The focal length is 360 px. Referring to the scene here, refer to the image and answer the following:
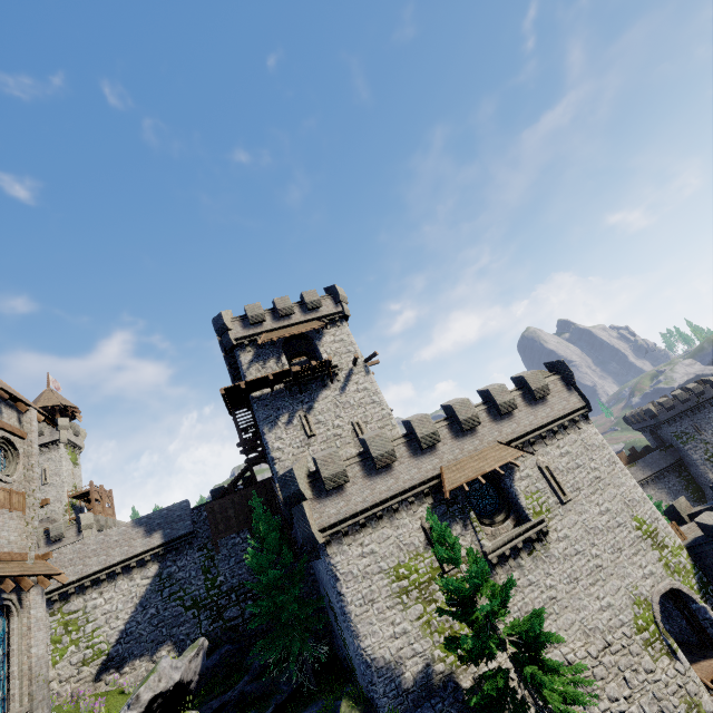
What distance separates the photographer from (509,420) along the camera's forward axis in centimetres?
2289

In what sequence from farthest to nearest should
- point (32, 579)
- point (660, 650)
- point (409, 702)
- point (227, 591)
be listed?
1. point (227, 591)
2. point (660, 650)
3. point (32, 579)
4. point (409, 702)

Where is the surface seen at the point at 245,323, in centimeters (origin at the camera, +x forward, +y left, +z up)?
(2977, 926, 274)

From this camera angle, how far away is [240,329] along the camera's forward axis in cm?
2941

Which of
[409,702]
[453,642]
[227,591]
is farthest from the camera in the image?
[227,591]

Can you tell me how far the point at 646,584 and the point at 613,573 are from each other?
1901 millimetres

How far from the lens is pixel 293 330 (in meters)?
29.8

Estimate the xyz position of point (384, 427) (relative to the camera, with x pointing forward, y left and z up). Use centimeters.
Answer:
(2756, -220, -547)

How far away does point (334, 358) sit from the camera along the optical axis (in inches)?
1180

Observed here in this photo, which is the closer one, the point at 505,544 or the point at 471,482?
the point at 505,544

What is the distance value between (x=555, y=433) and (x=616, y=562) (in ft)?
24.3

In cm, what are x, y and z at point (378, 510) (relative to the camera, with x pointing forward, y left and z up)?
(1902, -116, -823)

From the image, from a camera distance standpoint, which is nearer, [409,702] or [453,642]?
[453,642]

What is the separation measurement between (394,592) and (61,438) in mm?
55634

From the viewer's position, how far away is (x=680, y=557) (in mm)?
20547

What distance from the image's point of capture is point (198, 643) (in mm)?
18719

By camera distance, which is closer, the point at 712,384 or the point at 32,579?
the point at 32,579

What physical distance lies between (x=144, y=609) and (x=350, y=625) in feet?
61.2

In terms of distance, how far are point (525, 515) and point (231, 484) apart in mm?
23319

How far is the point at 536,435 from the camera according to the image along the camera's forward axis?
2273 cm

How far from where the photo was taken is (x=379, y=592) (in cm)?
1744

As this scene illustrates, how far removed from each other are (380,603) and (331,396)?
14403mm

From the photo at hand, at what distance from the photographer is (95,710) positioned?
20.5m
